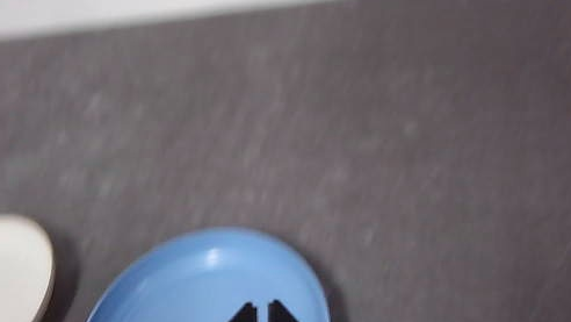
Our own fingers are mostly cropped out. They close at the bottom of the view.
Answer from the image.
Prompt: What is the forward (approach-axis) distance from the jaw tips to the blue plate at column 187, row 313? (in mm) Leave out the unit.
Response: 263

Prompt: You're trying to reach the blue plate at column 187, row 313. Move left or right?
Response: left

